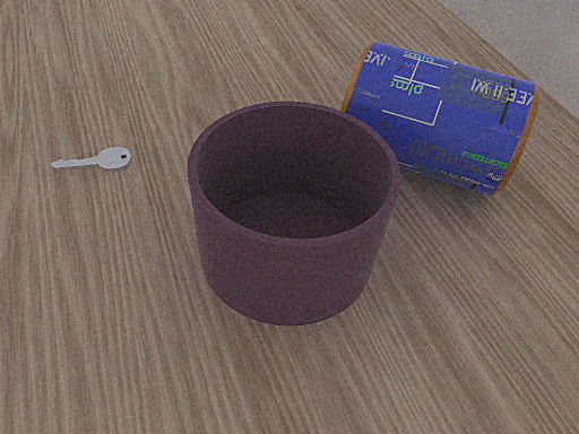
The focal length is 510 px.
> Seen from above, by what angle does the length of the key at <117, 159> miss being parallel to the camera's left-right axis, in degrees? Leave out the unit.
12
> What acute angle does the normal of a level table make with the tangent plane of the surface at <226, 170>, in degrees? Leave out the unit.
2
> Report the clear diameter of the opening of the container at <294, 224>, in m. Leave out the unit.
0.096
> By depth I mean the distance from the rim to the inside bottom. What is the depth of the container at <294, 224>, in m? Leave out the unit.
0.066
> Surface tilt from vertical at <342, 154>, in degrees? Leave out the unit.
1
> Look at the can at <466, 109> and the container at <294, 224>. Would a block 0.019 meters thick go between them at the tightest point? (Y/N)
Y
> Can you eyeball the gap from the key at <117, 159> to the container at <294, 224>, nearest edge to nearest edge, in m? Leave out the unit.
0.075
